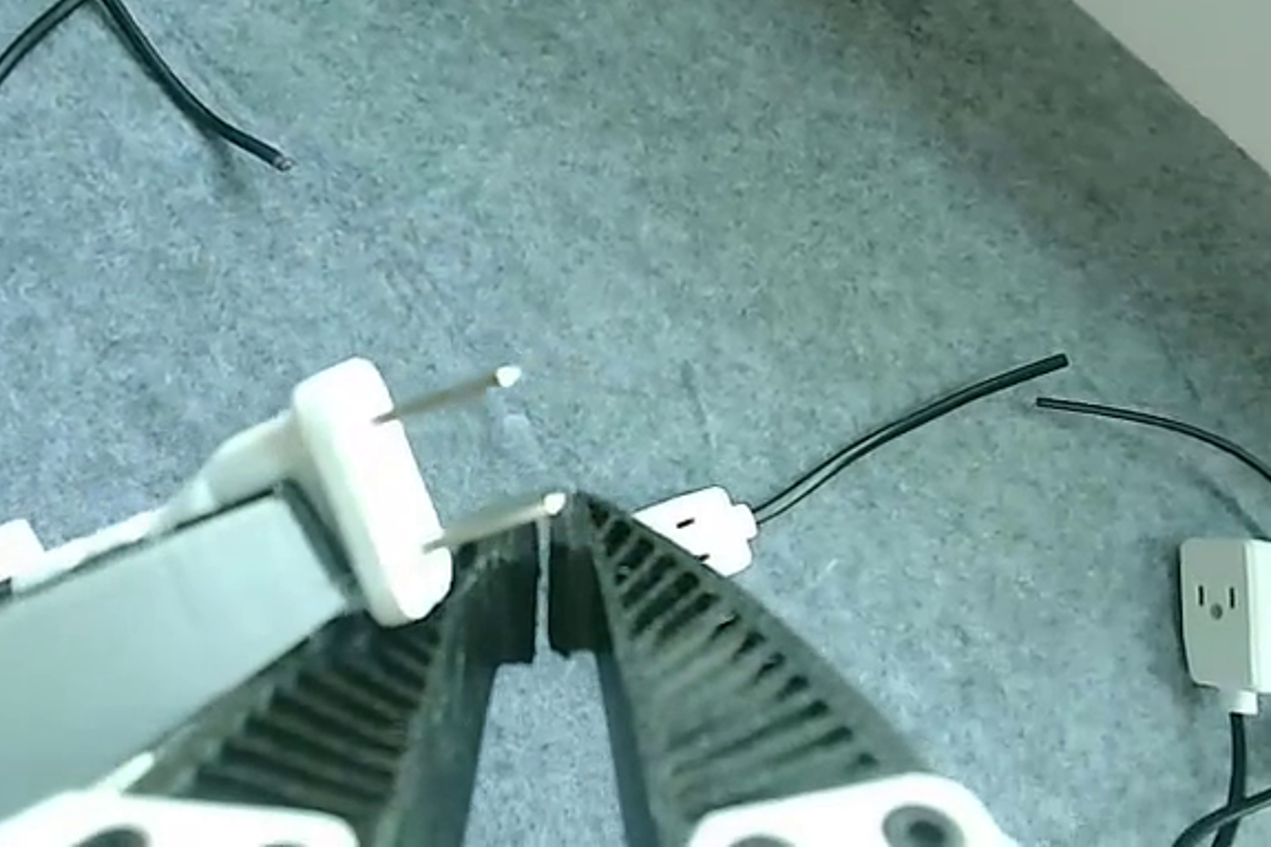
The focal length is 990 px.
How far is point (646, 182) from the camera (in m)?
0.399
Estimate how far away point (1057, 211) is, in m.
0.428
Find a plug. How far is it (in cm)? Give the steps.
Pixel: (1238, 582)
Endpoints: (1240, 540), (1240, 713)
Size in pixels = 713 - 540 = 173 px
Physical size ~ 6.3 cm
Distance = focal length * physical size / size in pixels = 990 * 6.3 / 173 = 36.1 cm
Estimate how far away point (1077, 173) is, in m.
0.438
